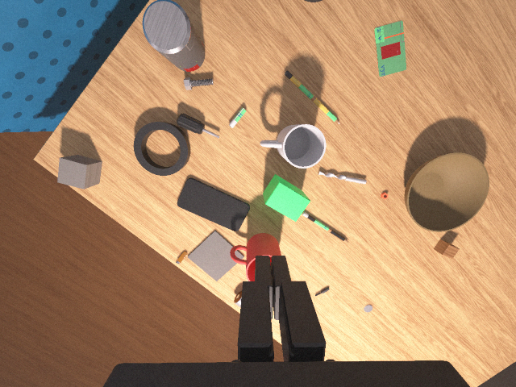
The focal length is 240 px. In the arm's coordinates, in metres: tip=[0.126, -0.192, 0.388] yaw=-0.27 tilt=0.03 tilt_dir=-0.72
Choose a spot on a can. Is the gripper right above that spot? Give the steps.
Can: pixel (173, 35)
Going straight down, the gripper lands at: (255, 172)
Gap right in the picture ≈ -0.116 m
Gap up in the picture ≈ 0.218 m
Picture right, in the arm's axes = (cos(yaw), sin(yaw)) = (cos(-0.27), sin(-0.27)) = (0.964, -0.267)
Picture up, in the arm's axes = (-sin(yaw), cos(yaw)) = (0.267, 0.964)
Move = gap right × picture right + gap up × picture up = -0.116 × (0.964, -0.267) + 0.218 × (0.267, 0.964) = (-0.054, 0.241) m
New position = tip + move = (0.126, -0.192) + (-0.054, 0.241) = (0.072, 0.049) m
Distance to move = √((-0.054)² + 0.241²) = 0.247 m
Lined up (within 0.02 m)? 0.247 ≥ 0.02, so no
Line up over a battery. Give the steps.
Battery: pixel (237, 118)
Going straight down, the gripper lands at: (255, 172)
Gap right in the picture ≈ -0.036 m
Gap up in the picture ≈ 0.112 m
Picture right, in the arm's axes = (cos(yaw), sin(yaw)) = (cos(-0.27), sin(-0.27)) = (0.964, -0.267)
Picture up, in the arm's axes = (-sin(yaw), cos(yaw)) = (0.267, 0.964)
Move = gap right × picture right + gap up × picture up = -0.036 × (0.964, -0.267) + 0.112 × (0.267, 0.964) = (-0.005, 0.118) m
New position = tip + move = (0.126, -0.192) + (-0.005, 0.118) = (0.121, -0.074) m
Distance to move = √((-0.005)² + 0.118²) = 0.118 m
Lined up before the move (within 0.02 m)? 0.118 ≥ 0.02, so no
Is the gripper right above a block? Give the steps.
Block: pixel (285, 197)
Going straight down, the gripper lands at: (255, 172)
Gap right in the picture ≈ 0.055 m
Gap up in the picture ≈ -0.034 m
Picture right, in the arm's axes = (cos(yaw), sin(yaw)) = (cos(-0.27), sin(-0.27)) = (0.964, -0.267)
Picture up, in the arm's axes = (-sin(yaw), cos(yaw)) = (0.267, 0.964)
Move = gap right × picture right + gap up × picture up = 0.055 × (0.964, -0.267) + (-0.034) × (0.267, 0.964) = (0.044, -0.047) m
New position = tip + move = (0.126, -0.192) + (0.044, -0.047) = (0.170, -0.239) m
Distance to move = √(0.044² + (-0.047)²) = 0.064 m
Lined up (within 0.02 m)? 0.064 ≥ 0.02, so no
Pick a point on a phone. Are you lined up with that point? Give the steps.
Phone: pixel (213, 205)
Going straight down, the gripper lands at: (255, 172)
Gap right in the picture ≈ -0.093 m
Gap up in the picture ≈ -0.069 m
Picture right, in the arm's axes = (cos(yaw), sin(yaw)) = (cos(-0.27), sin(-0.27)) = (0.964, -0.267)
Picture up, in the arm's axes = (-sin(yaw), cos(yaw)) = (0.267, 0.964)
Move = gap right × picture right + gap up × picture up = -0.093 × (0.964, -0.267) + (-0.069) × (0.267, 0.964) = (-0.108, -0.042) m
New position = tip + move = (0.126, -0.192) + (-0.108, -0.042) = (0.018, -0.234) m
Distance to move = √((-0.108)² + (-0.042)²) = 0.116 m
Lined up (within 0.02 m)? 0.116 ≥ 0.02, so no
